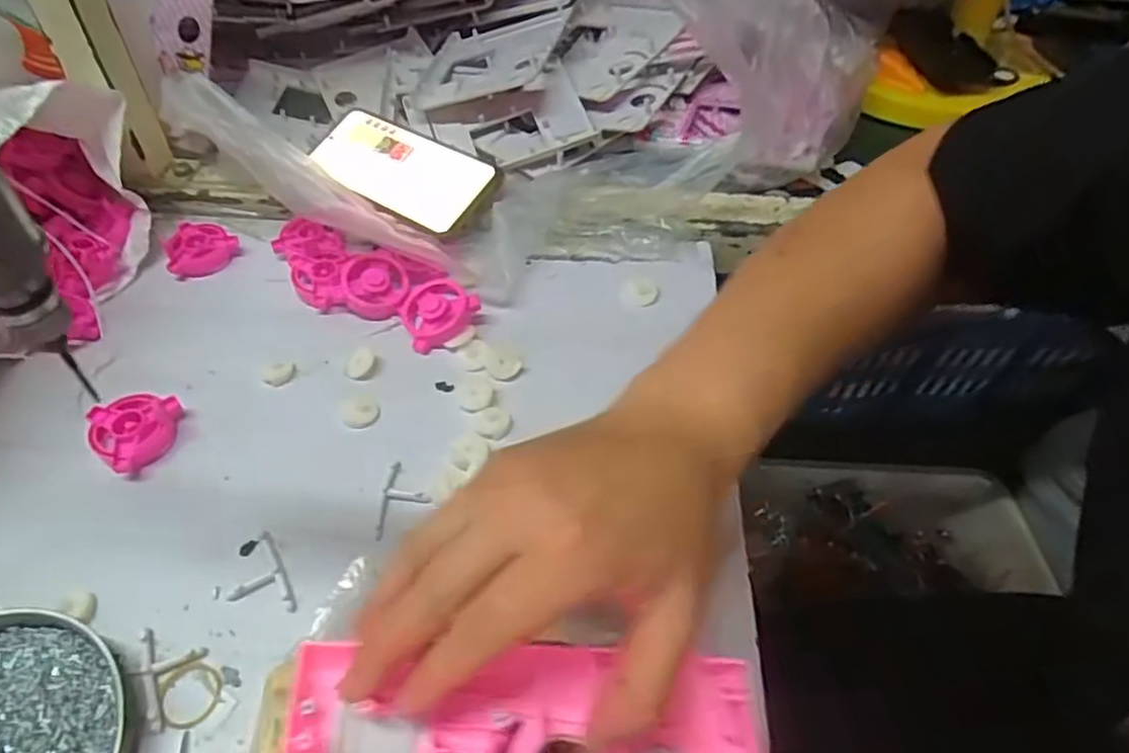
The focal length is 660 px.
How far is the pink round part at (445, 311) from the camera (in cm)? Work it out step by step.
Opposite edges: (405, 328), (477, 295)
Actual size ~ 5.5 cm
Size in the image = sqrt((477 - 405)**2 + (328 - 295)**2) = 79 px
Distance = focal length * actual size / size in the image = 660 * 5.5 / 79 = 45.9 cm
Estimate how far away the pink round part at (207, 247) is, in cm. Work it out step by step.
Opposite edges: (163, 249), (241, 249)
Actual size ~ 6.1 cm
Size in the image = 241 - 163 = 78 px
Distance = focal length * actual size / size in the image = 660 * 6.1 / 78 = 51.6 cm
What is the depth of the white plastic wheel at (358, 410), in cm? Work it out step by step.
Opposite edges: (341, 411), (380, 411)
Actual size ~ 2.5 cm
Size in the image = 380 - 341 = 39 px
Distance = focal length * actual size / size in the image = 660 * 2.5 / 39 = 42.3 cm
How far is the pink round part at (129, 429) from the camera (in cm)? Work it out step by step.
Opposite edges: (86, 414), (184, 414)
Actual size ~ 6.2 cm
Size in the image = 184 - 86 = 98 px
Distance = focal length * actual size / size in the image = 660 * 6.2 / 98 = 41.8 cm
